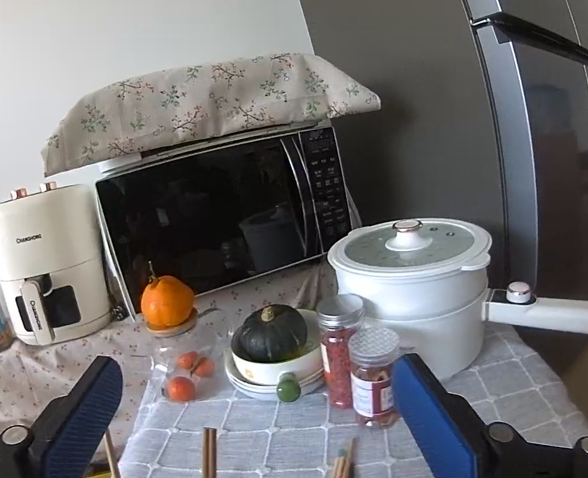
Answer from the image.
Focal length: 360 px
<question>How far is pixel <349, 236> away from pixel <158, 410>? Measure in cm. Just the number.</question>
<answer>40.2</answer>
<question>Out of pixel <158, 410> and pixel <115, 312>, which is closer in?</question>
<answer>pixel <158, 410></answer>
<question>Distance from pixel <134, 261> to pixel <295, 210>? Measure in cm. Just the number.</question>
<answer>29.8</answer>
<question>How far are pixel <288, 75> and pixel <439, 32> from each other? Measure in cm. Just the number.</question>
<answer>29.7</answer>
